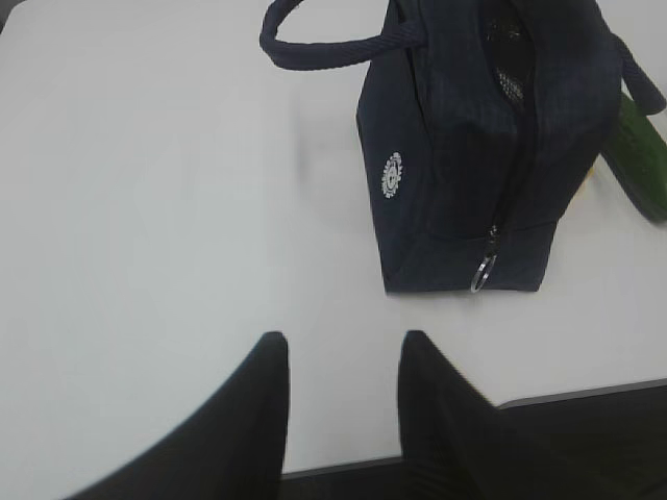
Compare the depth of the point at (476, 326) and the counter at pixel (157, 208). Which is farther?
the counter at pixel (157, 208)

